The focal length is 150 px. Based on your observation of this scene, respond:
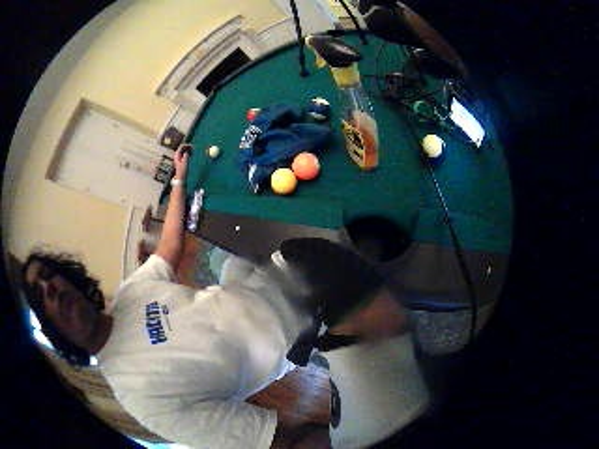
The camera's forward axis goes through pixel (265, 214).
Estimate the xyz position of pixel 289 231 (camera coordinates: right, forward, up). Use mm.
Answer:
(44, 269, -31)

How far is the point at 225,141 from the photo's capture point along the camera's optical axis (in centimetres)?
59.9

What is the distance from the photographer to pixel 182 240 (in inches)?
20.46

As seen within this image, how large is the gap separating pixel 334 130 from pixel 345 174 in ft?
0.430

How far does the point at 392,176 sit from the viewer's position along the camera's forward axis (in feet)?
0.685

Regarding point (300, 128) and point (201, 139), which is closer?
point (300, 128)

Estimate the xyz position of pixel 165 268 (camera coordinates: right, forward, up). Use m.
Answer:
(-0.348, 0.422, -0.188)

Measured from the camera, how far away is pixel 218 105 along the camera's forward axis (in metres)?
0.879

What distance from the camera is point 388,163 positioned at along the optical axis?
0.709 ft

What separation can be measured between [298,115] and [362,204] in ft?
0.902

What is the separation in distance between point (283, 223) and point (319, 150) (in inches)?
7.65

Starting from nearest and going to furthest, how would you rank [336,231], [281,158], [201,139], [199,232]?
1. [336,231]
2. [281,158]
3. [199,232]
4. [201,139]

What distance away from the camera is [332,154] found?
291 mm

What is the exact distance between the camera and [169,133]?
2080mm

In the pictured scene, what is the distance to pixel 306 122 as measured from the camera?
356 mm

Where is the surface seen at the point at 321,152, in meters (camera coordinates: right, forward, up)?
(0.128, 0.309, 0.145)

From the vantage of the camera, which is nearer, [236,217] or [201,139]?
[236,217]

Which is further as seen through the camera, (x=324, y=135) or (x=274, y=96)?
(x=274, y=96)

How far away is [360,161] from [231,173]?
0.401 meters

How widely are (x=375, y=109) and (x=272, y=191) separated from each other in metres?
0.341

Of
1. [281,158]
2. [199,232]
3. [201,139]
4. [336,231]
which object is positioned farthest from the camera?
[201,139]

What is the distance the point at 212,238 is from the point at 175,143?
2.640 metres

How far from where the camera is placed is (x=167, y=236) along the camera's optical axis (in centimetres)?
49.1
